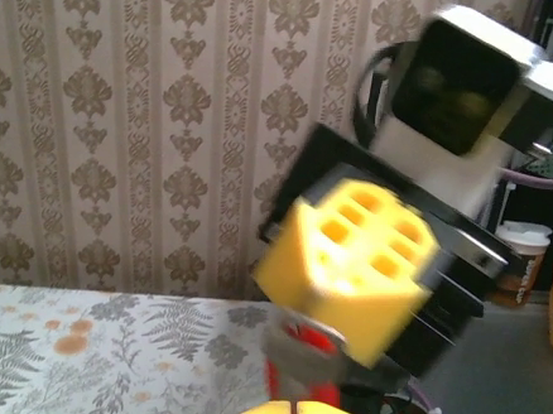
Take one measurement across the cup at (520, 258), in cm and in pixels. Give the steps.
True size ≈ 14.4 cm
Edge pixels: (517, 306), (524, 222)
Apparent size = √((524 − 517)² + (306 − 222)²) = 84 px
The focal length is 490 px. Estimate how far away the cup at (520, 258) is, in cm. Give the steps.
Distance from the camera = focal length × true size / apparent size = 490 × 14.4 / 84 = 84.0 cm
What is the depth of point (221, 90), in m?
0.706
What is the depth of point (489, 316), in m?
0.809
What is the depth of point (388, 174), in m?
0.202
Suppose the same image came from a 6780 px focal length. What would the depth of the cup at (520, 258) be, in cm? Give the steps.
Distance from the camera = focal length × true size / apparent size = 6780 × 14.4 / 84 = 1162.3 cm
